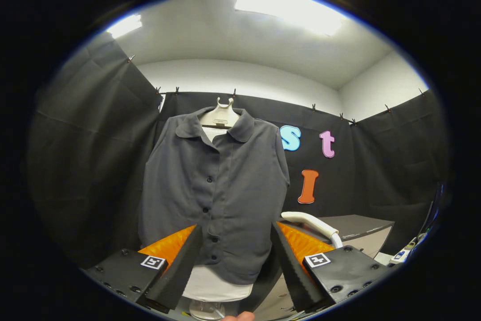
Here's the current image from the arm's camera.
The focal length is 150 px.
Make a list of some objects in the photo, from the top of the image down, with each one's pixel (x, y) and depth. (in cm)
1. blue letter s: [290, 135], 112.6 cm
2. dark gray button-up shirt: [234, 185], 40.3 cm
3. black curtain: [334, 186], 106.4 cm
4. orange letter I: [307, 196], 104.8 cm
5. white curved pipe: [329, 232], 32.8 cm

